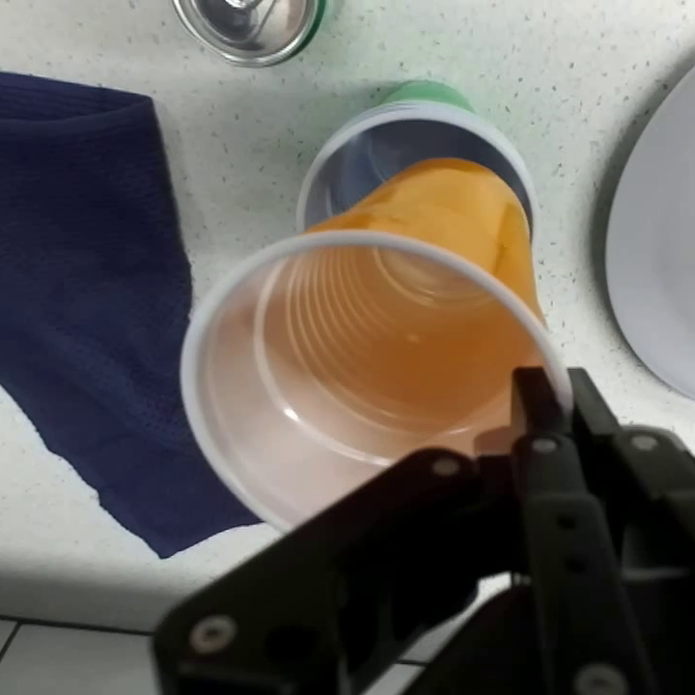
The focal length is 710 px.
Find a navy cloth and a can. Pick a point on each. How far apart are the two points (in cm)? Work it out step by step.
Navy cloth: at (9, 170), depth ≈ 37.3 cm
Can: at (258, 32), depth ≈ 25.7 cm
Difference in the image plane ≈ 16.0 cm
Depth difference = 37.3 − 25.7 = 11.6 cm
Total distance = √(difference in the image plane² + depth difference²) = √(16.0² + 11.6²) = 19.8 cm
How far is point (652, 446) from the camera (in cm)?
12.7
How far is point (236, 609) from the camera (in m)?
0.089
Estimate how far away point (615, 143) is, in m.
0.374
